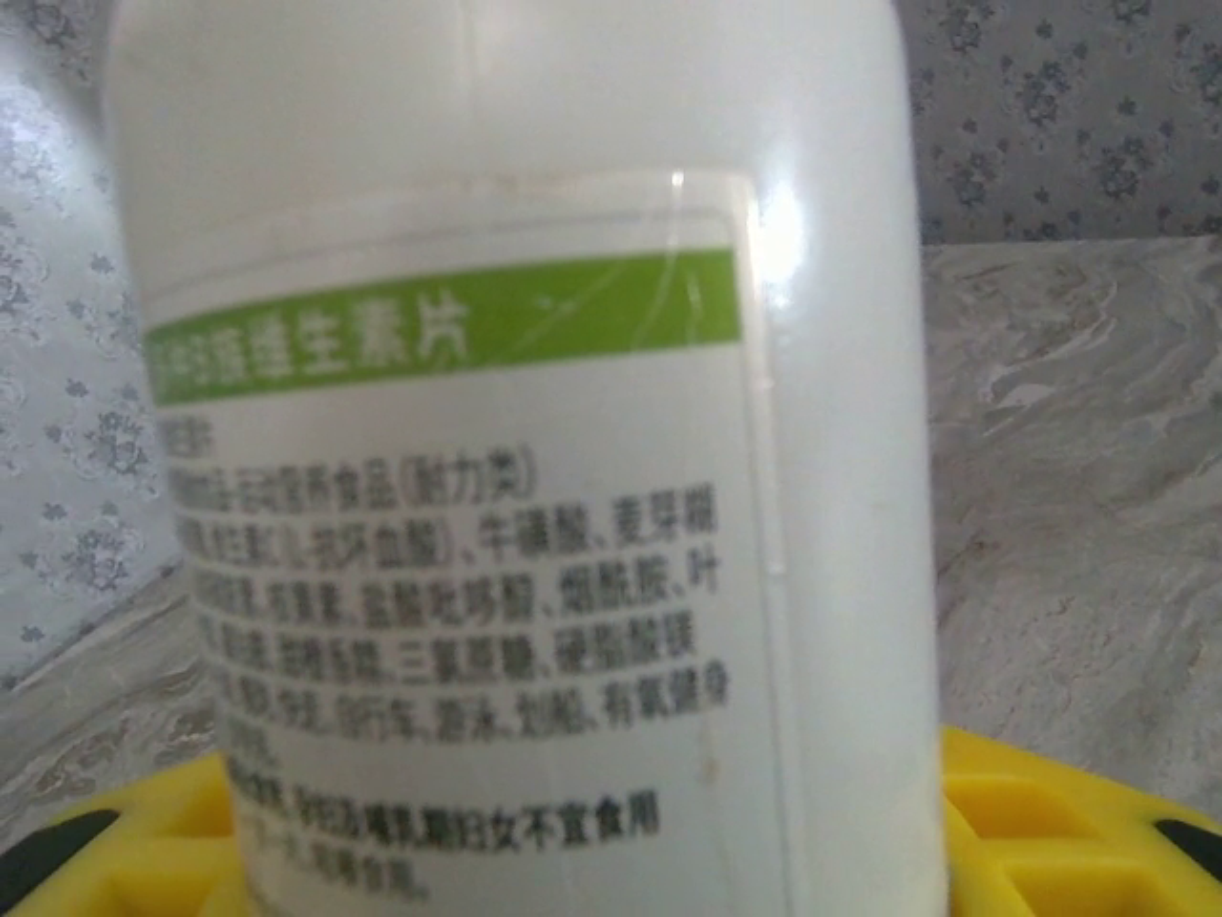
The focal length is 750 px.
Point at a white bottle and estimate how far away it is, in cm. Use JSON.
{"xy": [531, 291], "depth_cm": 4.3}
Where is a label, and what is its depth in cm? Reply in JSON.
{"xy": [468, 459], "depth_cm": 4.3}
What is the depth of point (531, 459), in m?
0.04
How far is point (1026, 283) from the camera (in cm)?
55.0
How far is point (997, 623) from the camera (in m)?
0.32
